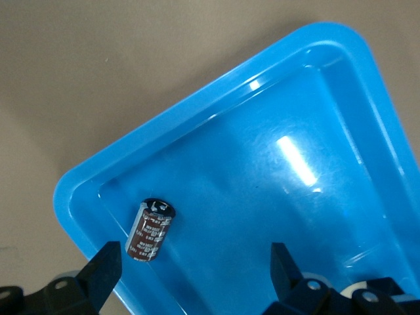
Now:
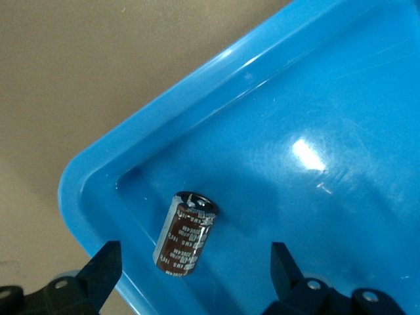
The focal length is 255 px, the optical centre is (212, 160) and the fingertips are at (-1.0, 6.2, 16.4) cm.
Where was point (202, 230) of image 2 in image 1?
[162, 228]
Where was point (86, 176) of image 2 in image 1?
[76, 186]
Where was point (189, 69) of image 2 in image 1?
[163, 107]
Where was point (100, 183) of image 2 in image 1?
[86, 190]
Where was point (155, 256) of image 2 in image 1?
[126, 247]
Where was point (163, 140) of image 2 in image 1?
[136, 159]
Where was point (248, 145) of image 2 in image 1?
[201, 164]
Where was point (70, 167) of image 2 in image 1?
[63, 178]
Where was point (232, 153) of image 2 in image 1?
[189, 170]
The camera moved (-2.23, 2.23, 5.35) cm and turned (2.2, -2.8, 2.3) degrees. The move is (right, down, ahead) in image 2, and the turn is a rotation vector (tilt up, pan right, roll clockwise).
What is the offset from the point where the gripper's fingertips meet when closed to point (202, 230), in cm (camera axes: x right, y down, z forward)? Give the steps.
Match in image 1: (162, 228)
Lens distortion: small
Without the rotation = (162, 228) rotated by (-2.2, 2.8, -2.3) degrees = (177, 240)
Disparity in x = 177 − 202 = -25 px
Pixels from centre = 177 − 212 = -35 px
Depth = (focal length × move right − pixels from centre × move ahead) ÷ disparity = (255 × (-2.23) − (-35) × 5.35) ÷ (-25) = (-568.65 − (-187.25)) ÷ (-25) = -381.4 ÷ (-25) = 15.3 cm
Right of the camera = (x − centre x) × depth ÷ focal length = (202 − 212) × 15.3 ÷ 255 = -0.6 cm
Down from the camera = (y − centre y) × depth ÷ focal length = (230 − 160) × 15.3 ÷ 255 = 4.2 cm
From the fingertips = (right, down, depth) − fingertips = (-0.6, 4.2, 15.3) − (-1.0, 6.2, 16.4) = (0.4, -2.0, -1.1) cm
Between the fingers? no
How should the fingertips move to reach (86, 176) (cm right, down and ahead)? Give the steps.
Match in image 1: (76, 186)
Lens distortion: small
Without the rotation = (76, 186) rotated by (-2.2, 2.8, -2.3) degrees = (92, 200)
Disparity in y = 200 − 176 = 24 px
Pixels from centre = 200 − 160 = 40 px
Depth = (focal length × move down − pixels from centre × move ahead) ÷ disparity = (255 × 2.23 − 40 × 5.35) ÷ 24 = (568.65 − 214) ÷ 24 = 354.65 ÷ 24 = 14.8 cm
Right of the camera = (x − centre x) × depth ÷ focal length = (86 − 212) × 14.8 ÷ 255 = -7.3 cm
Down from the camera = (y − centre y) × depth ÷ focal length = (176 − 160) × 14.8 ÷ 255 = 0.9 cm
From the fingertips = (right, down, depth) − fingertips = (-7.3, 0.9, 14.8) − (-1.0, 6.2, 16.4) = (-6.3, -5.3, -1.6) cm
Between the fingers? no
